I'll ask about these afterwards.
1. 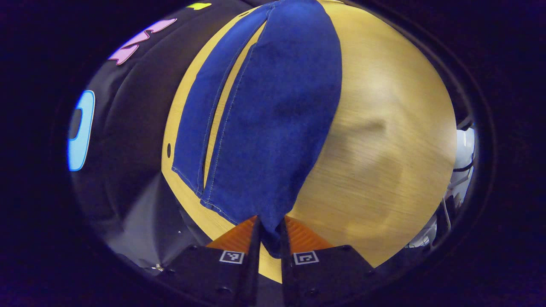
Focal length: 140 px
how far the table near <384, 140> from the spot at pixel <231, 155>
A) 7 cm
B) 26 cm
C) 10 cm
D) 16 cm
D
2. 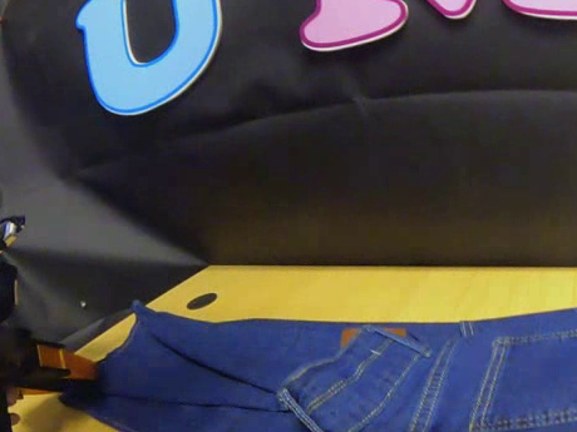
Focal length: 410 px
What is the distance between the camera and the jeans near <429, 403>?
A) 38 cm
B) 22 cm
B
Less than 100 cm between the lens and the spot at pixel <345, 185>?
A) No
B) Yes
B
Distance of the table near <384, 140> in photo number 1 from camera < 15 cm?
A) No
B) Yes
B
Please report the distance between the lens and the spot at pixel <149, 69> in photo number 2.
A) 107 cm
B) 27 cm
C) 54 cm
C
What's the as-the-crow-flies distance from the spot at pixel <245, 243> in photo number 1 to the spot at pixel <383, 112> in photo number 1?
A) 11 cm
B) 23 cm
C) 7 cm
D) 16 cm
D
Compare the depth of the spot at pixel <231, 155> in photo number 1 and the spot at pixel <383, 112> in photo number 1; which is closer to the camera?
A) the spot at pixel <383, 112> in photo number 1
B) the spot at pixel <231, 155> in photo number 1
A
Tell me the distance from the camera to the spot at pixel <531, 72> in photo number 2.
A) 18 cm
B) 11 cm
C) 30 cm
C
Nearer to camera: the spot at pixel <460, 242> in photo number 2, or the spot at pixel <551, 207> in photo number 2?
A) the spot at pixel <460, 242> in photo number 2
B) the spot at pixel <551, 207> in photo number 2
B
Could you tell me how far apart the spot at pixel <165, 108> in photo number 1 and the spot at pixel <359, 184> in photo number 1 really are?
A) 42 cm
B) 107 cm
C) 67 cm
C
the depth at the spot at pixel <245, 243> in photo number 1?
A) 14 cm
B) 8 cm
B
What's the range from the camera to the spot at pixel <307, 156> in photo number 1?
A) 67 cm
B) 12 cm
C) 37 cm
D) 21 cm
B
